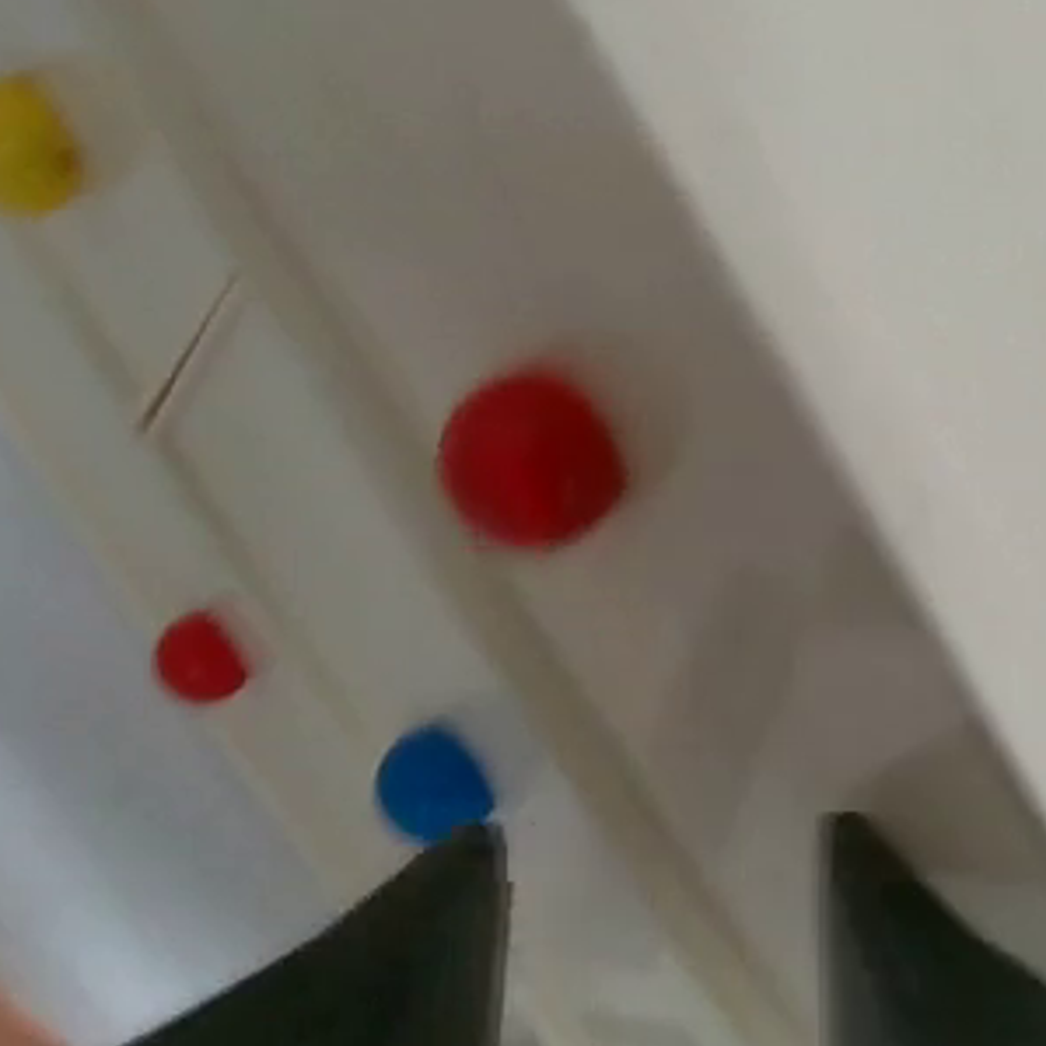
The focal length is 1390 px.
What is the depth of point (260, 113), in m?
0.145
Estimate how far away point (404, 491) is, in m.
0.173
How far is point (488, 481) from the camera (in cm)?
13.6
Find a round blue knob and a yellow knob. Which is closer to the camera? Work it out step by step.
Round blue knob: at (435, 788), depth ≈ 21.2 cm
Yellow knob: at (15, 152), depth ≈ 18.9 cm
Compare the depths: 18.9 < 21.2
Answer: yellow knob
